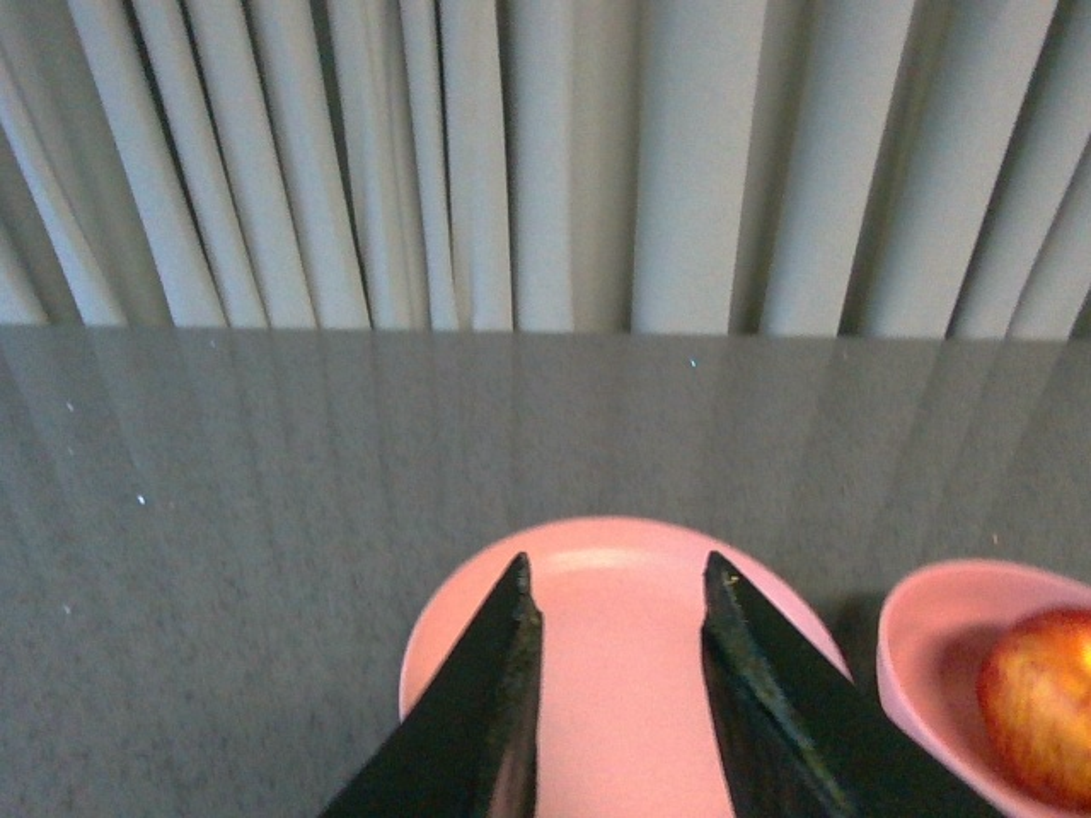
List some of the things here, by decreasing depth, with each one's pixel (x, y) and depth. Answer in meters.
1. pink bowl: [938, 626], 0.312 m
2. red apple: [1033, 687], 0.252 m

